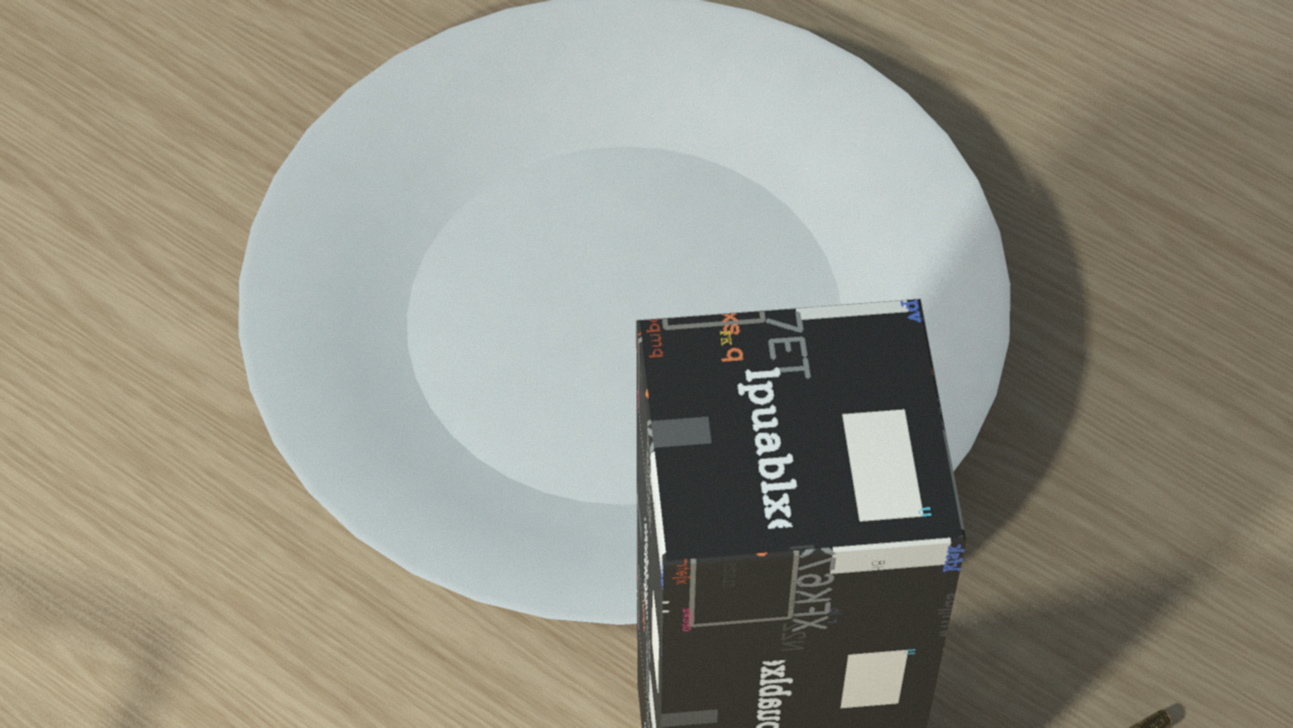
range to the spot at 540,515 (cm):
81.9
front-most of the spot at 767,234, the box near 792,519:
box near 792,519
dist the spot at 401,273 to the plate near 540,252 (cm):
4.9
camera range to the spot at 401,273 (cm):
87.5
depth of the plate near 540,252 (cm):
88.2
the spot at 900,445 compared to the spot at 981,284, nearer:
spot at 900,445
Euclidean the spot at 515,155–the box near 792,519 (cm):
33.9
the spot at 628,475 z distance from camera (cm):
83.1
